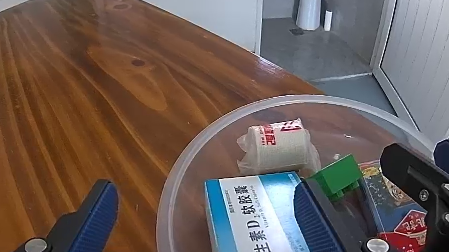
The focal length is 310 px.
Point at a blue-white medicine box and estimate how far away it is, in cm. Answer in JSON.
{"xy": [266, 250], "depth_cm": 13.9}
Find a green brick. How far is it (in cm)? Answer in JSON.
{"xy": [339, 175], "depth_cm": 18.9}
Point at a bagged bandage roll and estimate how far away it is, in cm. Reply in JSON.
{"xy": [276, 143], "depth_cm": 21.1}
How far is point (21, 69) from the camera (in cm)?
37.9
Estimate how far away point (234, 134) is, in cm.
23.5
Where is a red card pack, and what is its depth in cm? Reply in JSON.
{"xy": [402, 223], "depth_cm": 16.4}
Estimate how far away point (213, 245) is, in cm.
15.4
